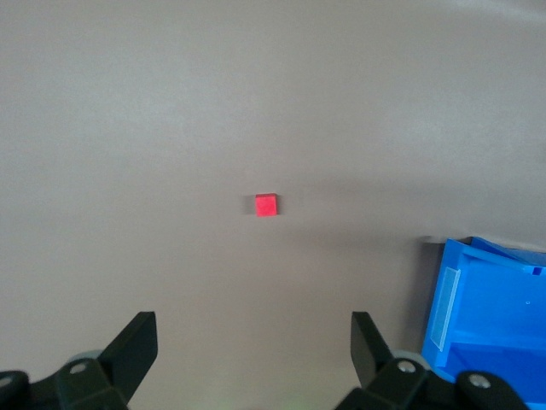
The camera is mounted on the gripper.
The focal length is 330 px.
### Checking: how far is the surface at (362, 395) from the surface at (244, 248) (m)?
0.545

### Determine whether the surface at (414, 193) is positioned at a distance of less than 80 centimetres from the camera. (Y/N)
Y

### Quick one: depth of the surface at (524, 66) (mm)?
567

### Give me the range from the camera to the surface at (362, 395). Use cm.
8.6

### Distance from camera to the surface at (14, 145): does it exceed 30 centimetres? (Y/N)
Y

